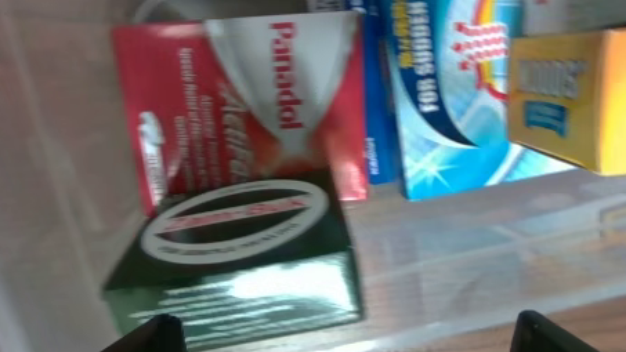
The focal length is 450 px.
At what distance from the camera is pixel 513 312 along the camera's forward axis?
0.224 meters

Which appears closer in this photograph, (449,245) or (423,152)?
(423,152)

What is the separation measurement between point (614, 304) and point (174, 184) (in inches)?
8.97

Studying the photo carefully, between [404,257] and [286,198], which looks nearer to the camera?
[286,198]

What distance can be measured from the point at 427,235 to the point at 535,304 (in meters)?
0.071

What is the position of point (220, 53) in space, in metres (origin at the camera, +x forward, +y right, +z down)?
(0.160, -0.032, -0.043)

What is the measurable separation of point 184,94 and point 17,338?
0.147 m

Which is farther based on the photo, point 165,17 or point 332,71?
point 165,17

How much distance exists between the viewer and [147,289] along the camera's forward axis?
0.114m

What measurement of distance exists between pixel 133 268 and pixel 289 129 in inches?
2.88

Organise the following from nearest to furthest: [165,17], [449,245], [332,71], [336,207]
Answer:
[336,207] < [332,71] < [165,17] < [449,245]

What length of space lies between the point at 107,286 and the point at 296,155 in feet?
0.260

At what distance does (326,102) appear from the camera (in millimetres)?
165

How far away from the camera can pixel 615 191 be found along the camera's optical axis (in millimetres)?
212

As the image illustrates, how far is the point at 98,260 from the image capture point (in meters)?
0.207

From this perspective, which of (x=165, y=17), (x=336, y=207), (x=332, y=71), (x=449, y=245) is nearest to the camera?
(x=336, y=207)

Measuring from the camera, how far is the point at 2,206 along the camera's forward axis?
200 millimetres

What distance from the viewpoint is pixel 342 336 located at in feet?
0.726

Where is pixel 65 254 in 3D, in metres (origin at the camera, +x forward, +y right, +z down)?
(0.206, -0.110, 0.035)

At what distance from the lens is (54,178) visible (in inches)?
7.82

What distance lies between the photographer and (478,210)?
21.2 cm

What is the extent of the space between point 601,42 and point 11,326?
259 mm

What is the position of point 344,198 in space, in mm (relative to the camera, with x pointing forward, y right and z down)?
(176, 13, 9)
